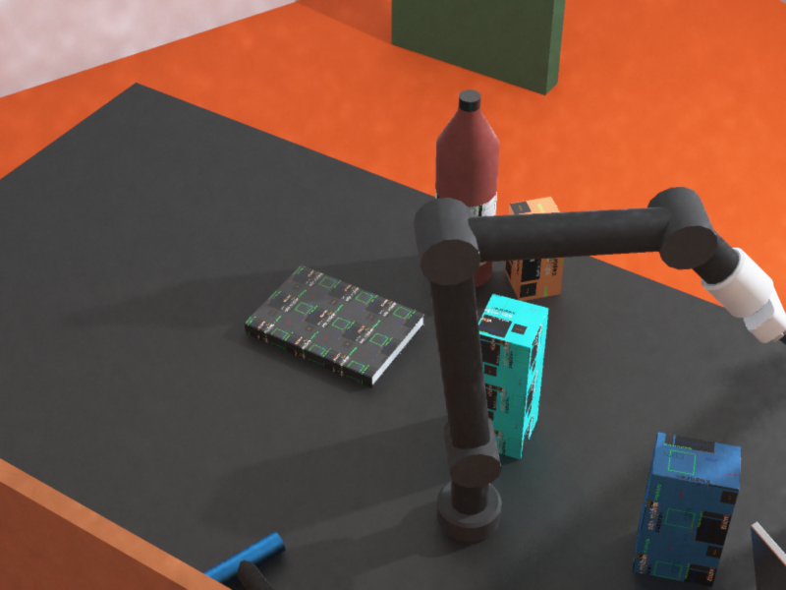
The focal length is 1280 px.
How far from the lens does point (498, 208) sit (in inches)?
137.59

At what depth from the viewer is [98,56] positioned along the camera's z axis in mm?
4018

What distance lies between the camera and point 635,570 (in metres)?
1.528

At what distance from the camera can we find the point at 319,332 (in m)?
1.805

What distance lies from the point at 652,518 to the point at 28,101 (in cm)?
293.3

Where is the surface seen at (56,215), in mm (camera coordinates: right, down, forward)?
(-534, -126, 2035)

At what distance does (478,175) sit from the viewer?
1.762 metres

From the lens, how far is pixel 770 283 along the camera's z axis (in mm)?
1382

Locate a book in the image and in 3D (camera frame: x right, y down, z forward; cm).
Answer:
[335, 324], at (-8.1, 4.2, 181.7)

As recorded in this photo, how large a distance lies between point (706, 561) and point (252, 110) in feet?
8.648

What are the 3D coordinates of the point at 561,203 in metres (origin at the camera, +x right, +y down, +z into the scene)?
(0.462, -0.252, 3.512)

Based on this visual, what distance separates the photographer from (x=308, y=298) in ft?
6.096

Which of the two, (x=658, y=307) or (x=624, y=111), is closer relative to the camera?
(x=658, y=307)

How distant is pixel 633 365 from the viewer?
1783mm

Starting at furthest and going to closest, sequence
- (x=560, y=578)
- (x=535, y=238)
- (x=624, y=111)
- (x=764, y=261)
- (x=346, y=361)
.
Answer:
(x=624, y=111)
(x=764, y=261)
(x=346, y=361)
(x=560, y=578)
(x=535, y=238)

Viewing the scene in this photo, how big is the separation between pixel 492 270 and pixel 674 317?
277mm

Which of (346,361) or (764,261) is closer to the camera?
(346,361)

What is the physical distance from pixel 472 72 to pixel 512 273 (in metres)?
2.208
